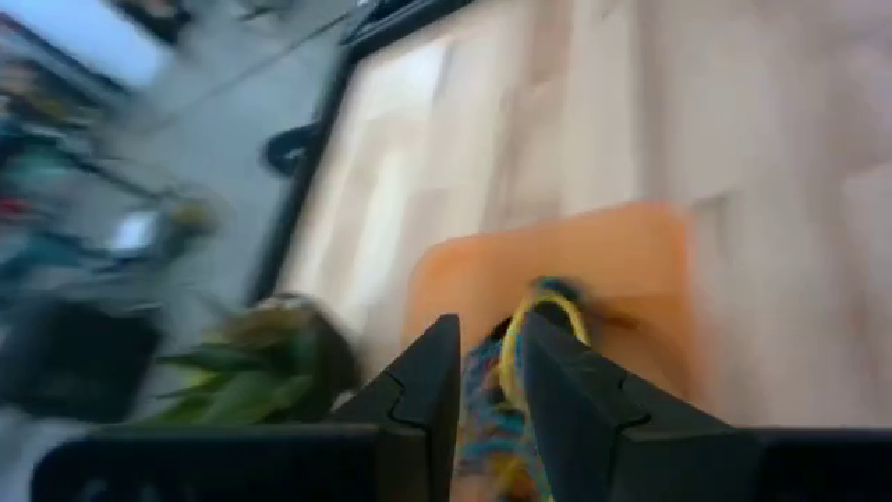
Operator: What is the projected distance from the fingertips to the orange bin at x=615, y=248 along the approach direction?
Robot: ~89 mm
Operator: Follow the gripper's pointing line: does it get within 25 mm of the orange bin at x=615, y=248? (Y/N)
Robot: N
